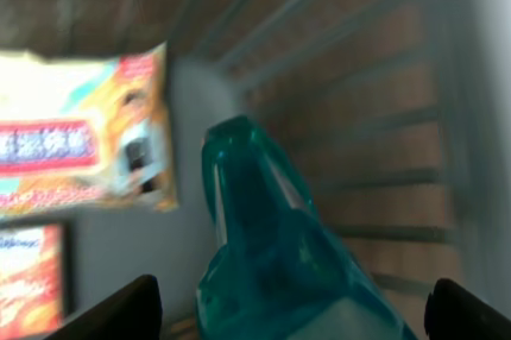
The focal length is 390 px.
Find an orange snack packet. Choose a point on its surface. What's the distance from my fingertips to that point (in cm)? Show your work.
Where the fingertips would meet: at (284, 299), depth ≈ 9.5 cm
Orange snack packet: at (12, 257), depth ≈ 26.2 cm
Forward = object depth - fingertip depth = 26.2 - 9.5 = 16.7 cm
Right of the fingertips ≈ -18.9 cm
Down from the fingertips ≈ 3.1 cm
Total distance = √(forward² + right² + down²) = √(16.7² + (-18.9)² + 3.1²) = 25.4 cm
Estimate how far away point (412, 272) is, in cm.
24.6
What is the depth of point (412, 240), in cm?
24.3
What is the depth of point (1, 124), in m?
0.26
